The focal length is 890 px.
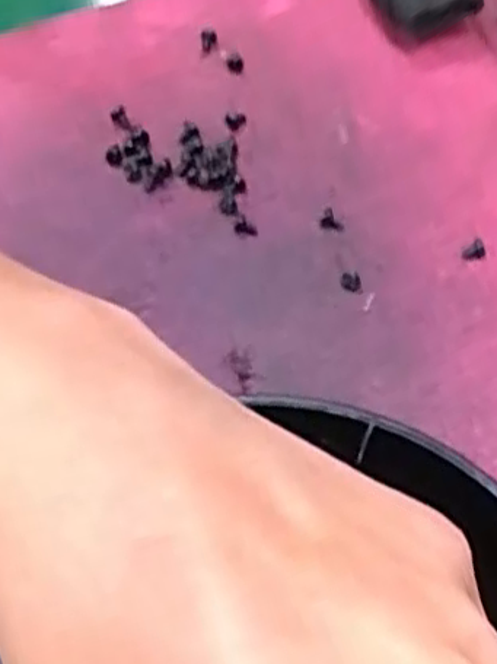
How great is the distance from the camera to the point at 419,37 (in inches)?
11.61

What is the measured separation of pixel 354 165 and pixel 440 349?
0.066 meters

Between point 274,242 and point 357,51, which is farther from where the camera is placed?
point 357,51

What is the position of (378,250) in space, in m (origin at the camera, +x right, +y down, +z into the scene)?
(0.037, -0.023, 0.260)

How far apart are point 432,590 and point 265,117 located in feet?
0.582

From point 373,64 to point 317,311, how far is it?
92 mm

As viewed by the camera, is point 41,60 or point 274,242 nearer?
point 274,242

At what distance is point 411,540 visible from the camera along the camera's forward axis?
15.5 centimetres

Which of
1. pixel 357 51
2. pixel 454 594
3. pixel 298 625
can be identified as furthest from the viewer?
pixel 357 51

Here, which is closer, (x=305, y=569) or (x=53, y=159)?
(x=305, y=569)

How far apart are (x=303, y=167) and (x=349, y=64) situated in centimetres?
4.0

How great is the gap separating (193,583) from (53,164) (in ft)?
0.559

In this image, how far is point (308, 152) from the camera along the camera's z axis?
0.278 meters

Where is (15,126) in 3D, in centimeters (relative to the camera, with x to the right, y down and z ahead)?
(-6.7, -5.9, 28.3)

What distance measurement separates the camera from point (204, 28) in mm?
297

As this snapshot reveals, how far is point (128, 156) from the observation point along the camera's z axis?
0.275 meters

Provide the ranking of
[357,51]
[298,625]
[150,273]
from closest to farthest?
[298,625], [150,273], [357,51]

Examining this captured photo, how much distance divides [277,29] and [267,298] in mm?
98

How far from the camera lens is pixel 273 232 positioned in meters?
0.266

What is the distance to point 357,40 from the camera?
30.0 centimetres

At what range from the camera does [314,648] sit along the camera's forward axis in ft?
0.418

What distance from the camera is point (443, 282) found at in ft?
0.826

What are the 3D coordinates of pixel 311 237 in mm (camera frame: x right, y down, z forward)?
(18, -26, 263)
